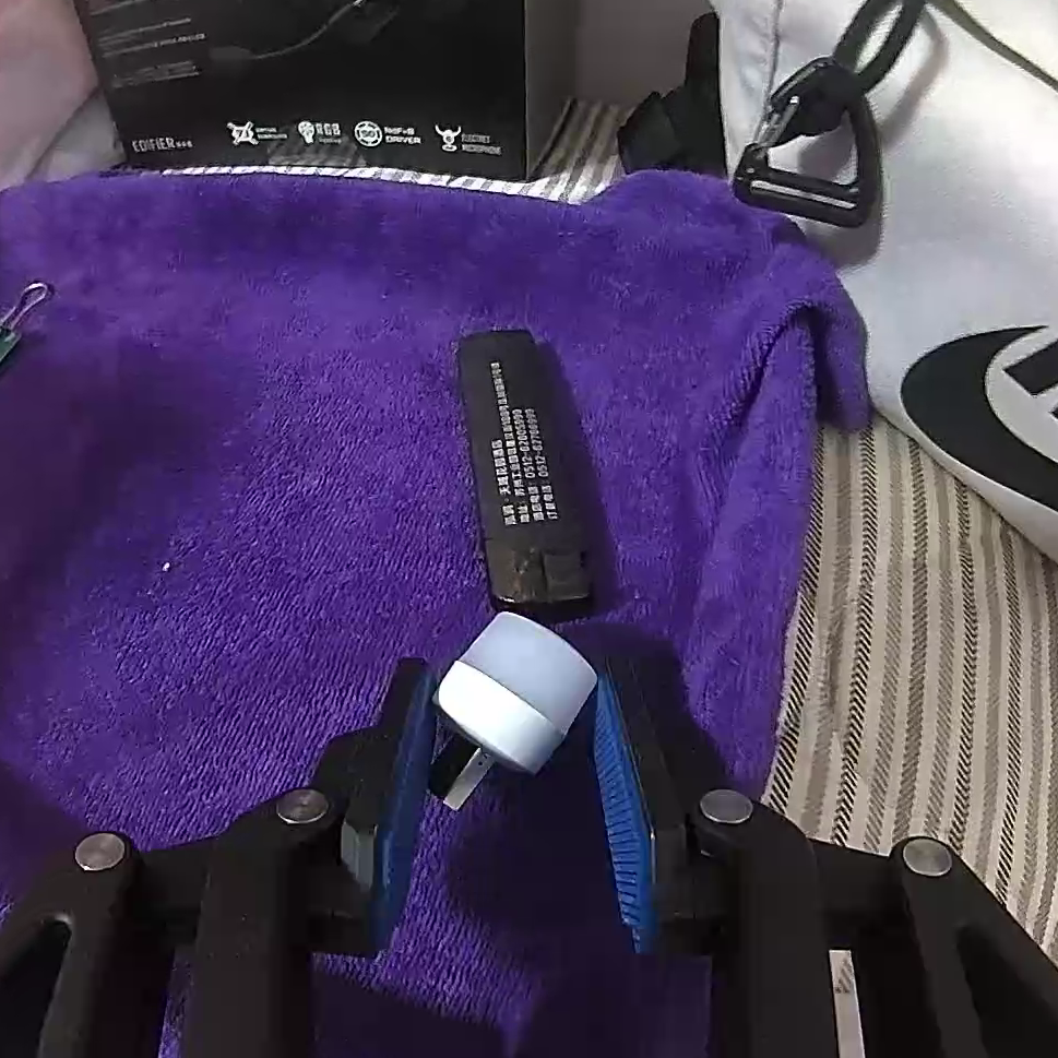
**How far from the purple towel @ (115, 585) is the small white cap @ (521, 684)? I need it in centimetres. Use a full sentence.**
The purple towel @ (115, 585) lies at a distance from the small white cap @ (521, 684) of about 11.0 centimetres.

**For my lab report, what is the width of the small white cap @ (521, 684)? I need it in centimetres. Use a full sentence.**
The small white cap @ (521, 684) is roughly 2.2 centimetres across.

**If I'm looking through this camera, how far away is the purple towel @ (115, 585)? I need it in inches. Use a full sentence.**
Measured from the camera, the purple towel @ (115, 585) is 5.8 inches away.

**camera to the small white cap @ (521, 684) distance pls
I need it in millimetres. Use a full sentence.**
Along the camera's viewing axis, the small white cap @ (521, 684) is 109 millimetres out.

